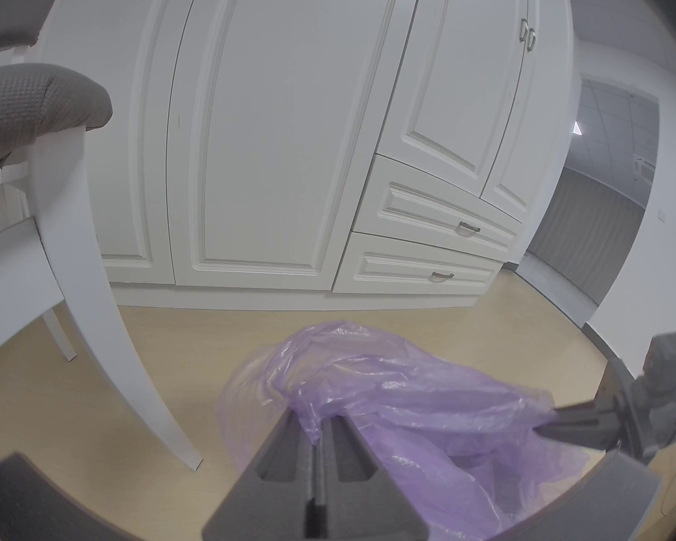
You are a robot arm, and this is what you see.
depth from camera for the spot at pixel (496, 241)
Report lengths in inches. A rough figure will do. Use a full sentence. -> The spot at pixel (496, 241) lies at roughly 29 inches from the camera.
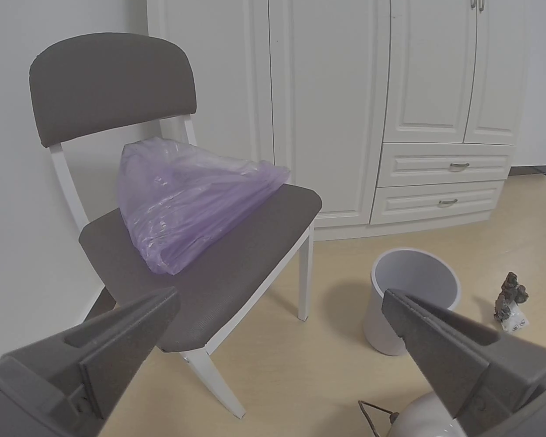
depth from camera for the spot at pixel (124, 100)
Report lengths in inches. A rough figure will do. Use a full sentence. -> The spot at pixel (124, 100) lies at roughly 15 inches from the camera.
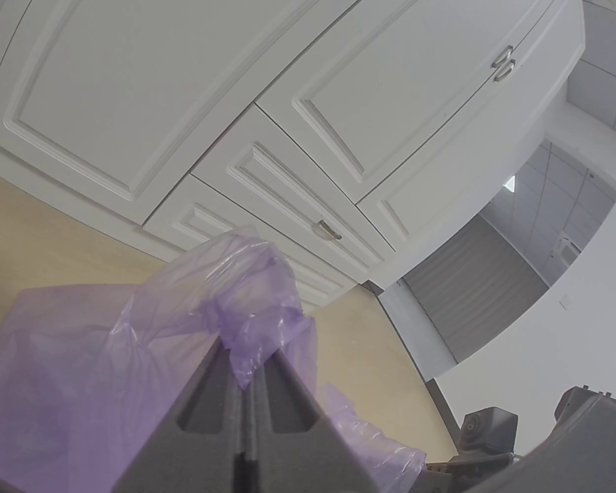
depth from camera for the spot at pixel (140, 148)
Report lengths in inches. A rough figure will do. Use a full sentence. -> The spot at pixel (140, 148) lies at roughly 14 inches from the camera.
